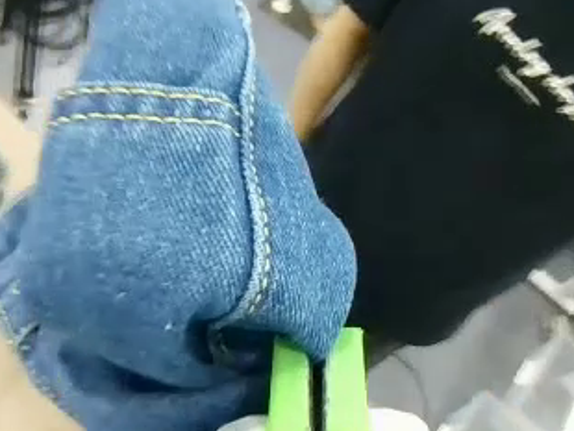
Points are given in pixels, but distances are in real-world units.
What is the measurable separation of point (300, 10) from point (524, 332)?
139.2 centimetres

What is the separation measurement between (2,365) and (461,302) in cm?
55.7

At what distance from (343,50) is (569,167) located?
0.335 meters

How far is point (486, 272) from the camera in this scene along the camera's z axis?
763 mm

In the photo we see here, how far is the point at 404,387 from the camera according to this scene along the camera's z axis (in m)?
1.834

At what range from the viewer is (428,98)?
67.5cm

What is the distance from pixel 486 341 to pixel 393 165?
1422mm

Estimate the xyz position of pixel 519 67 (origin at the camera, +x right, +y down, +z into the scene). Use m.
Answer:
(0.215, -0.139, 0.592)

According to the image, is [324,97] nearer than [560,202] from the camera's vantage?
No

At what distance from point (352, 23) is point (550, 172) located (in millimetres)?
313

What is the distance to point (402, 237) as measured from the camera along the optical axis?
2.577 ft

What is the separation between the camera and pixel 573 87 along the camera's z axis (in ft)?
1.872

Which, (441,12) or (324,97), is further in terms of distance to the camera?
(324,97)

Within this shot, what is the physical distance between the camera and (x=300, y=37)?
234.9cm

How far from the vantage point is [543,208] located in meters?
0.660

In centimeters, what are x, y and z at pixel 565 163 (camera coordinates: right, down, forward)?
(26.9, -5.0, 61.4)

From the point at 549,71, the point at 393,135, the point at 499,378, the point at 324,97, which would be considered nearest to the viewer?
the point at 549,71

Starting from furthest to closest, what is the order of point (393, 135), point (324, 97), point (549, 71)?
point (324, 97) > point (393, 135) > point (549, 71)

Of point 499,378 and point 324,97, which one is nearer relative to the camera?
point 324,97

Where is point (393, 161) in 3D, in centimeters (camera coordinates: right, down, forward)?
(11.8, -6.0, 74.2)

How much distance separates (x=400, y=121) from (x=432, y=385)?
4.354ft

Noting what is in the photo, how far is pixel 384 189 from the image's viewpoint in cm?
76.9

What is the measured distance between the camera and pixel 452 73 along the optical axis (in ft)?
2.102
